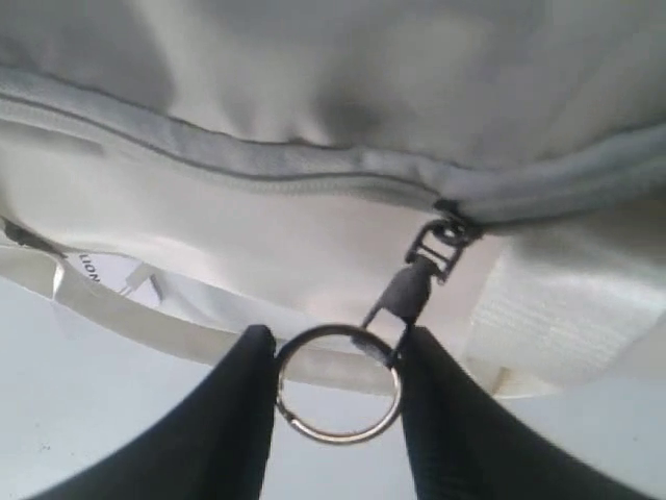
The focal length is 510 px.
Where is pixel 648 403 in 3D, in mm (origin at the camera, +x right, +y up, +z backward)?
(147, -82, -239)

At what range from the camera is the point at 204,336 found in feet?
0.910

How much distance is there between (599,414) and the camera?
0.244 m

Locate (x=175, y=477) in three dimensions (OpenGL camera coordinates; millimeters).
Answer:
(-19, -31, -63)

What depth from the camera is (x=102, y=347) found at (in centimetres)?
30.6

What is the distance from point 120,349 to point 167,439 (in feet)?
0.843

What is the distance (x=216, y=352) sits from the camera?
277 millimetres

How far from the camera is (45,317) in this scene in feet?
1.026

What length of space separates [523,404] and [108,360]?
0.233 meters

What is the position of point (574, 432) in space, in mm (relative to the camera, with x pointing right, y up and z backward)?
(117, -99, -248)

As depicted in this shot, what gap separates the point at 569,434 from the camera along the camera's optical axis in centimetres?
24.9

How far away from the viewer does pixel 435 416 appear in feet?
0.280

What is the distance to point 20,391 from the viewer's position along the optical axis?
326 mm

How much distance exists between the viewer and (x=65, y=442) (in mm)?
324

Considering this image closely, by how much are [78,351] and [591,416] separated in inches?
11.16
